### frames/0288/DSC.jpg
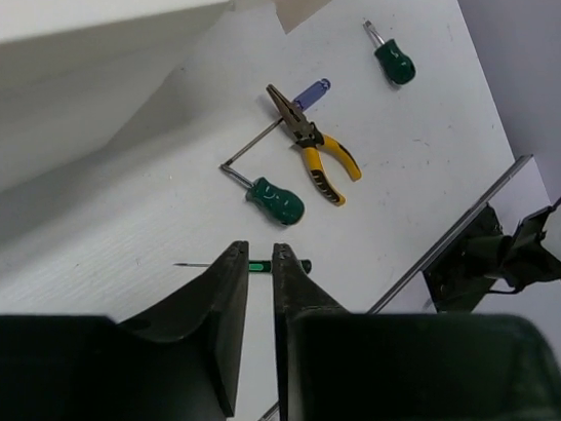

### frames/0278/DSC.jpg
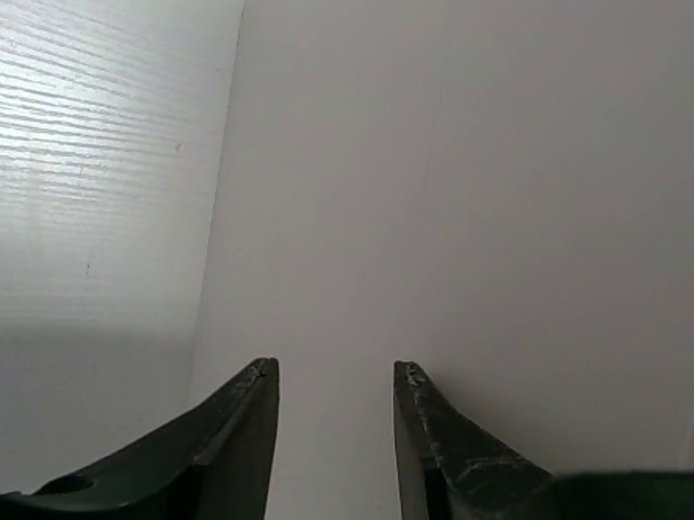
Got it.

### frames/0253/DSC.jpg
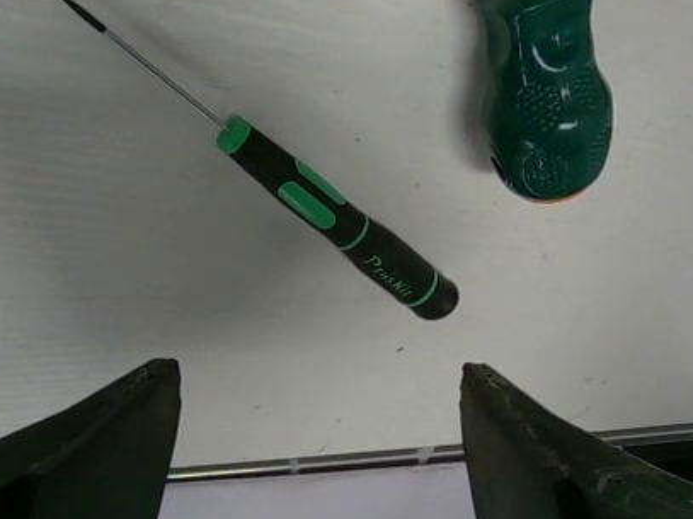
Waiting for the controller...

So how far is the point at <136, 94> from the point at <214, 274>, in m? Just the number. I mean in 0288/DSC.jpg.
0.140
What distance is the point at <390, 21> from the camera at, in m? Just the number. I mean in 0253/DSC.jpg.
0.174
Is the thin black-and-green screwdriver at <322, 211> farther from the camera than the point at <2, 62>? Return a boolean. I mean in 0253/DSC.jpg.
True
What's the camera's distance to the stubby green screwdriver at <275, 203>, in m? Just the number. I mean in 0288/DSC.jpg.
0.407
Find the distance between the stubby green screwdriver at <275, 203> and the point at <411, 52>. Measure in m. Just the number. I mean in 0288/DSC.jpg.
0.348
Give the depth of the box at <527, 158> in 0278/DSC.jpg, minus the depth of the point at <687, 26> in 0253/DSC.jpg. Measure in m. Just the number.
-0.070
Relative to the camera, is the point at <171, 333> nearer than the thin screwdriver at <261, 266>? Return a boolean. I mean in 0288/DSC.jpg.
True
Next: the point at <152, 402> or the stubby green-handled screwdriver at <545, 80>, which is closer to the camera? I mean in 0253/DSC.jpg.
point at <152, 402>
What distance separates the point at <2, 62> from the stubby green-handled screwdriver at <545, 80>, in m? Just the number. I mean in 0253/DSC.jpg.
0.129
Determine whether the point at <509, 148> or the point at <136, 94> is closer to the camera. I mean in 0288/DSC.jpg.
point at <136, 94>
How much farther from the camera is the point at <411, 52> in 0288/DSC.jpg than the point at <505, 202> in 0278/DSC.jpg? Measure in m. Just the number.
0.451
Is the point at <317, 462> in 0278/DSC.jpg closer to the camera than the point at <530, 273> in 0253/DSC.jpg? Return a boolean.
True
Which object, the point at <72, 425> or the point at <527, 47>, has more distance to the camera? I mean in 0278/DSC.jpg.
point at <72, 425>
